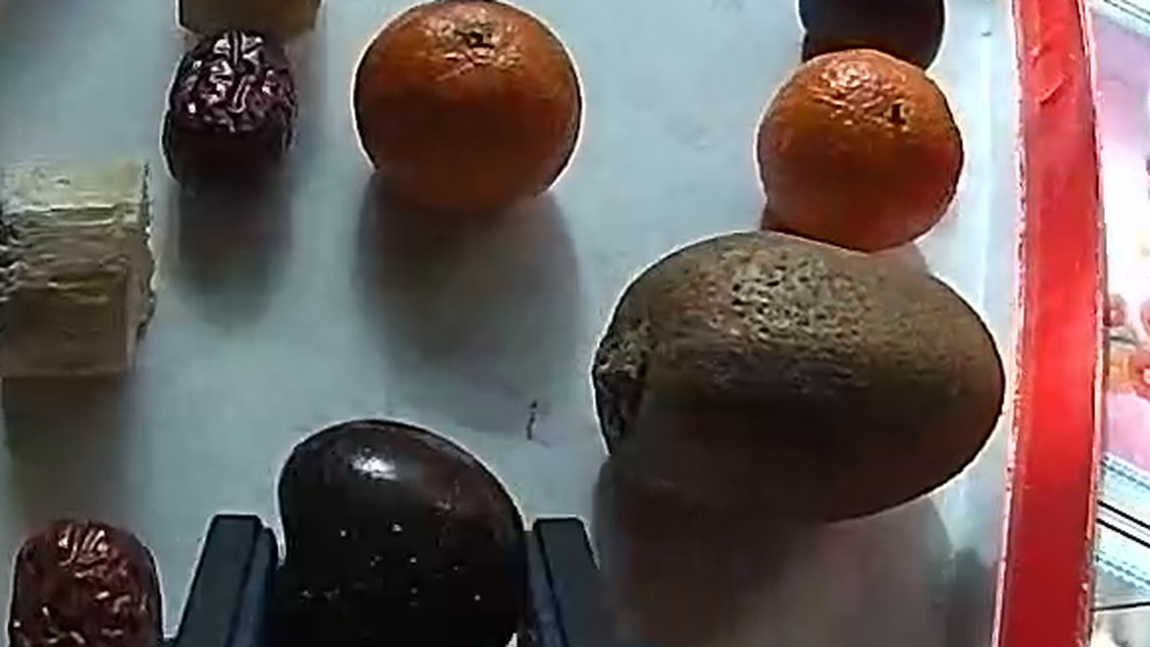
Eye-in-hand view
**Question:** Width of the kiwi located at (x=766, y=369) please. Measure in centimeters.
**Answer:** approx. 3.6 centimeters

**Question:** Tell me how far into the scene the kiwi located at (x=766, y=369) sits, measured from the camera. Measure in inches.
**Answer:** approx. 5.8 inches

